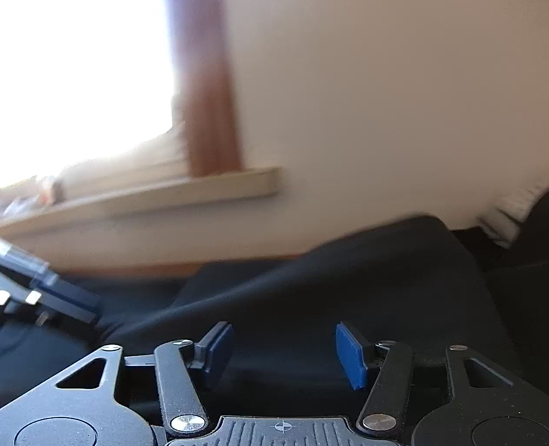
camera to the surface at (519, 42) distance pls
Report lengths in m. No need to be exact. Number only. 0.31
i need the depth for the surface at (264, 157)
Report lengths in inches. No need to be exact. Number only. 17
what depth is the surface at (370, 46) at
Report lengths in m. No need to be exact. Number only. 0.37
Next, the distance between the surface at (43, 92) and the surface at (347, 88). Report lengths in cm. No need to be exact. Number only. 67
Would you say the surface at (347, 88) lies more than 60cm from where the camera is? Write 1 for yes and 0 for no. 0
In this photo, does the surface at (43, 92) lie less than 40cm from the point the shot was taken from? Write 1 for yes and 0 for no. 0
